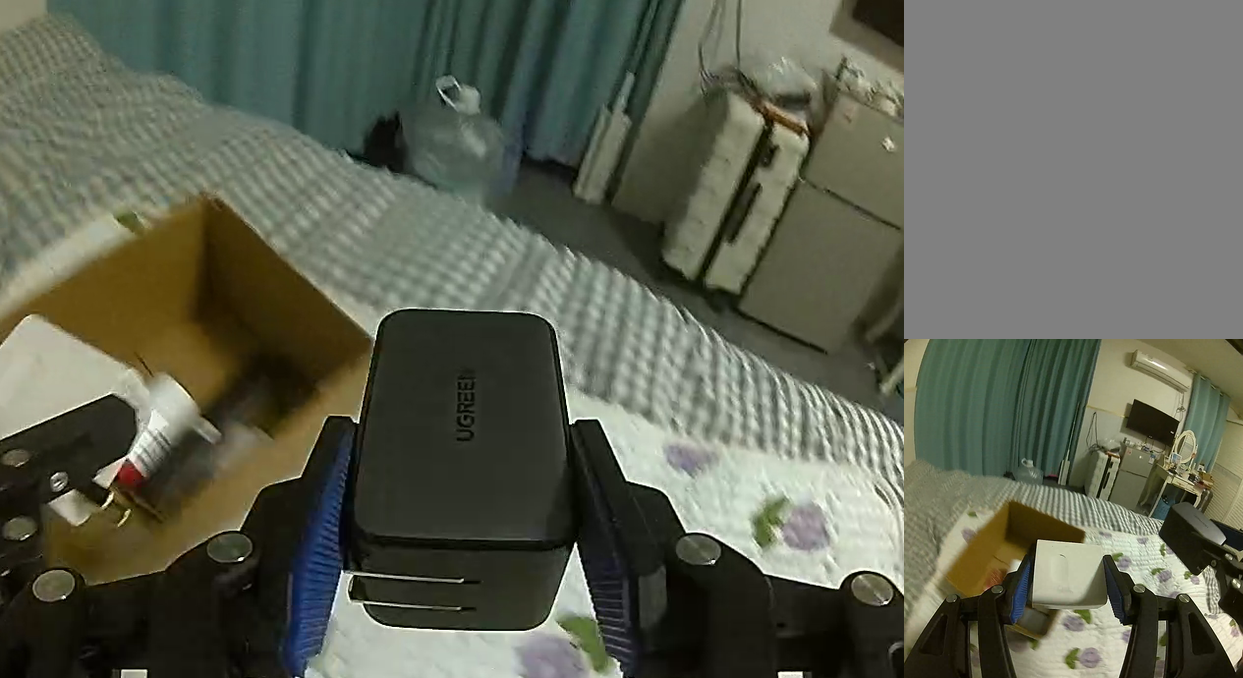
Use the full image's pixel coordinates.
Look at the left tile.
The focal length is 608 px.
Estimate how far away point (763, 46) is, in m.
1.749
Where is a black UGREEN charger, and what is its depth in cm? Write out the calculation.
Location: (464, 460)
Opposite edges: (351, 468), (575, 475)
Apparent size = √((575 - 351)² + (475 - 468)²) = 224 px
Actual size ≈ 3.6 cm
Depth = focal length × actual size / apparent size = 608 × 3.6 / 224 = 9.8 cm
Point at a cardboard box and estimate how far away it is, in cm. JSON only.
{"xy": [229, 255], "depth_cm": 41.1}
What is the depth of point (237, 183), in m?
0.582
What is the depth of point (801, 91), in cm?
146.5
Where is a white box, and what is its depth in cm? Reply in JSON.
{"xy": [42, 377], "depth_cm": 13.7}
